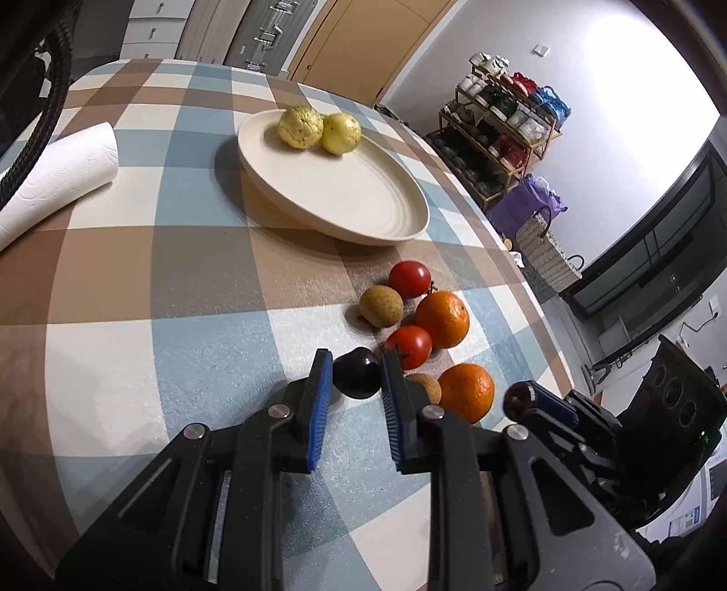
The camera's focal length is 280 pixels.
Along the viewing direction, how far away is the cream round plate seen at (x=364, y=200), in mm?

The depth is 261 millimeters.

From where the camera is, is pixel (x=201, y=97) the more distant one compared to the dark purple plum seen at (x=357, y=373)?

Yes.

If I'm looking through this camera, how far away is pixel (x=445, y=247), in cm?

The camera is 30.2 centimeters from pixel (x=445, y=247).

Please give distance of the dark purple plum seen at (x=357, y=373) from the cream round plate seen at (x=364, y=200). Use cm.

Estimated: 18.6 centimeters.

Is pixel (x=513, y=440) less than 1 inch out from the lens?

No.

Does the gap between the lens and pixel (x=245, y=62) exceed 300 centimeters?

No.

